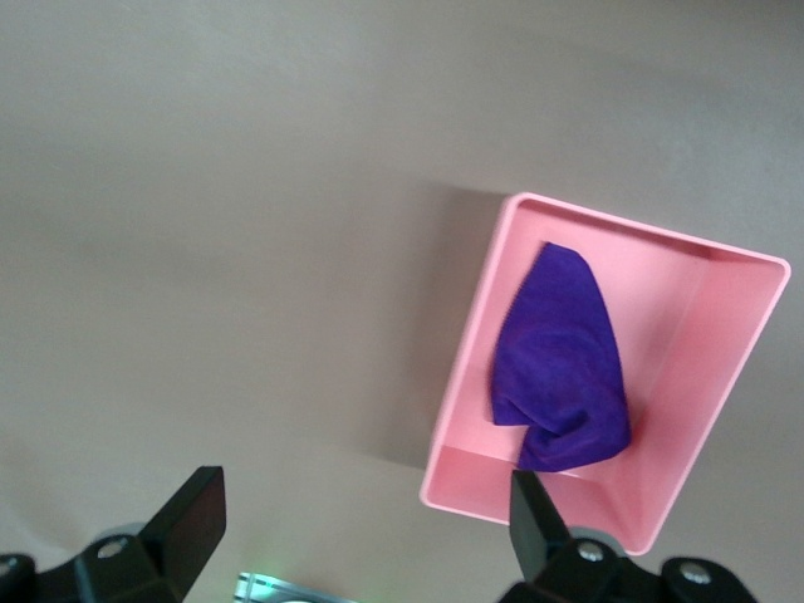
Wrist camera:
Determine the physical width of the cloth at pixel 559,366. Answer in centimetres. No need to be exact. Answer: 13
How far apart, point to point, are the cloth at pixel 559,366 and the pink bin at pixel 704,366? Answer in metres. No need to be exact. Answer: 0.14
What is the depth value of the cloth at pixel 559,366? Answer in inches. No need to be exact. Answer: 20
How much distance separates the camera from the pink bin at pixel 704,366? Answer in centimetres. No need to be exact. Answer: 47
